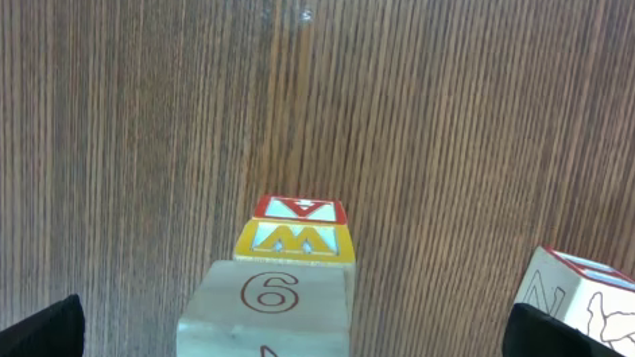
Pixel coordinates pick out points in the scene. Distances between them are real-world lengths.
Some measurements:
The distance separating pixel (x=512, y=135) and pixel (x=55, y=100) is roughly 16.7 centimeters.
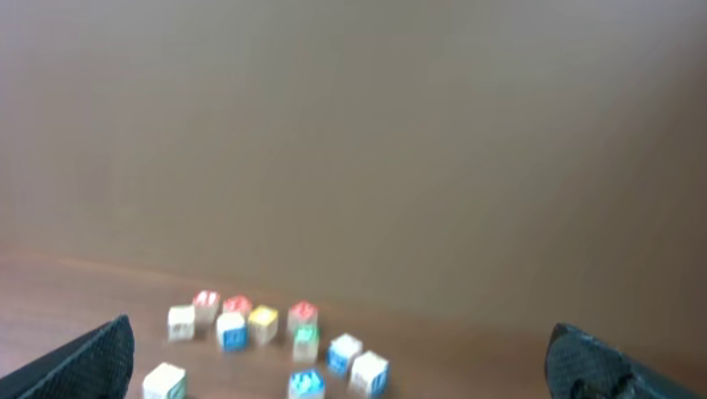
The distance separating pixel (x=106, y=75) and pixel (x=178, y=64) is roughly 12.6 centimeters.
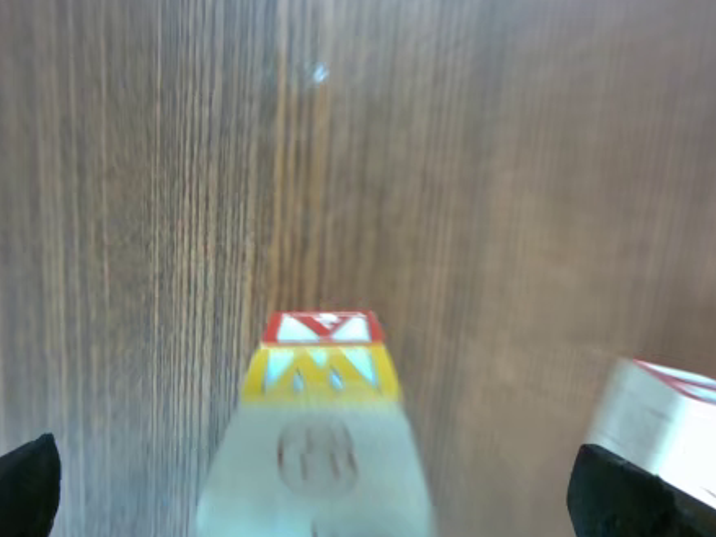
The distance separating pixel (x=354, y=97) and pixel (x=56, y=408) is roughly 13.0 centimeters.
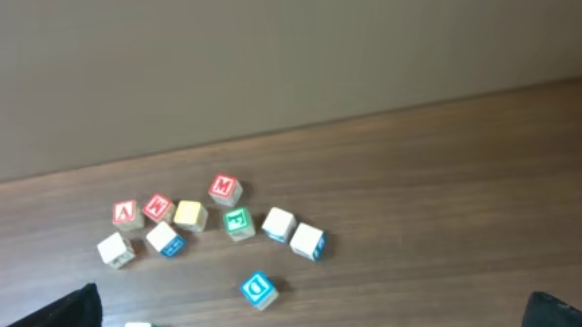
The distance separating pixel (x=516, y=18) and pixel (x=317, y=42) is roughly 24.0 centimeters.
